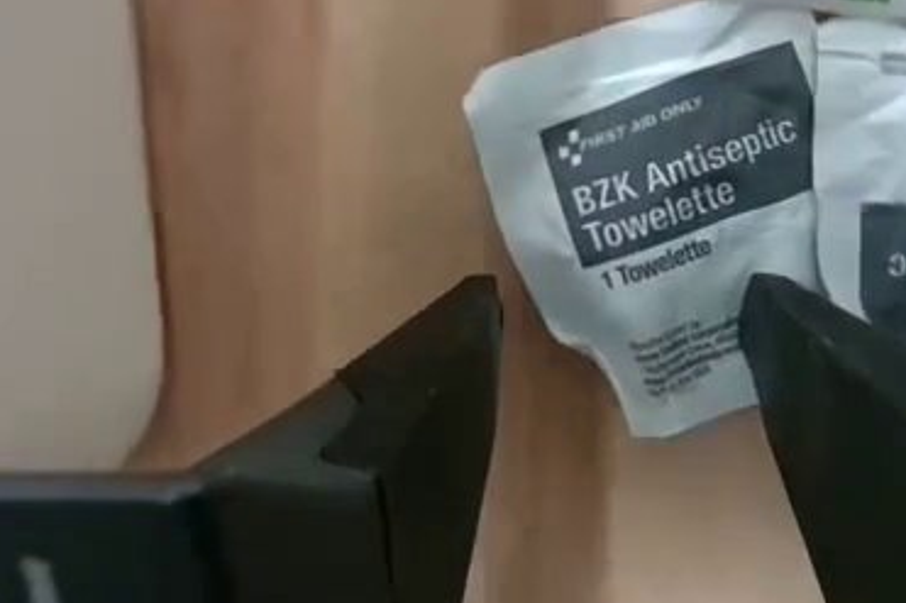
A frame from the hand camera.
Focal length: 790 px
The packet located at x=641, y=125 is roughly 4 cm across.
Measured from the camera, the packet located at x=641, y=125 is 11 cm away.
